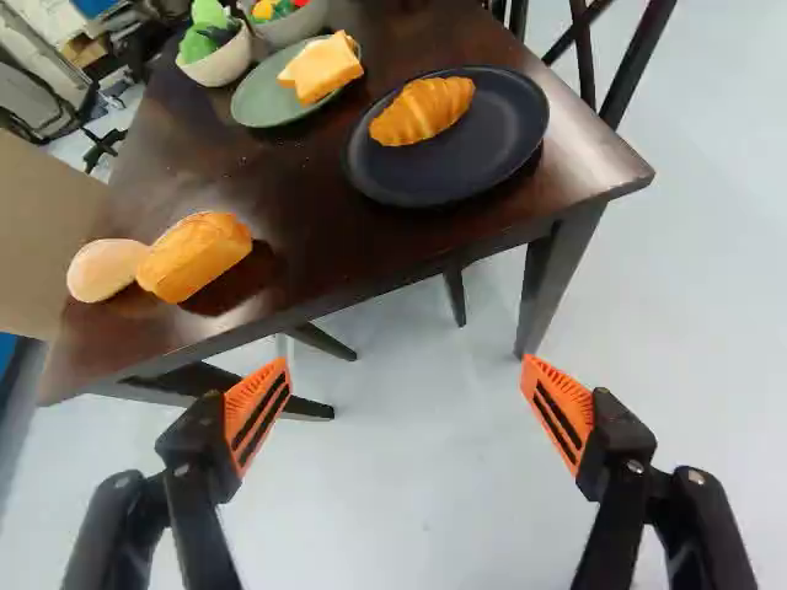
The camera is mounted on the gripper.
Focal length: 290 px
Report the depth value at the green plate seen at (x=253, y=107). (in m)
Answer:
Roughly 0.53 metres
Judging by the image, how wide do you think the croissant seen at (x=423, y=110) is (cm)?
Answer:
Roughly 7 centimetres
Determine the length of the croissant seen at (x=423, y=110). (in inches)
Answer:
Roughly 5 inches
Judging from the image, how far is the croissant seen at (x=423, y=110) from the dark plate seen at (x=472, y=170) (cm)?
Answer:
Roughly 10 centimetres
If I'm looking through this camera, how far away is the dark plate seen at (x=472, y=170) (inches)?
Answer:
Roughly 13 inches
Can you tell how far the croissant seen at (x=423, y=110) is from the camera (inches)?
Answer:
Roughly 14 inches
